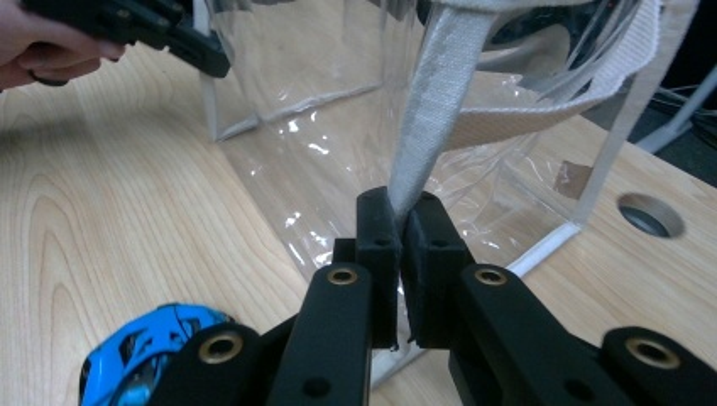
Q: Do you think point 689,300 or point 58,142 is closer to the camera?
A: Point 689,300.
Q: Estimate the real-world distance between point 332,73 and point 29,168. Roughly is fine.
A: Approximately 0.29 m.
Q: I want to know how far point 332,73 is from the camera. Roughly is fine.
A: Approximately 0.42 m.
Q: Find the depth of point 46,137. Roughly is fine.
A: Approximately 0.32 m.
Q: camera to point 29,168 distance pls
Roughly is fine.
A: Approximately 0.29 m.
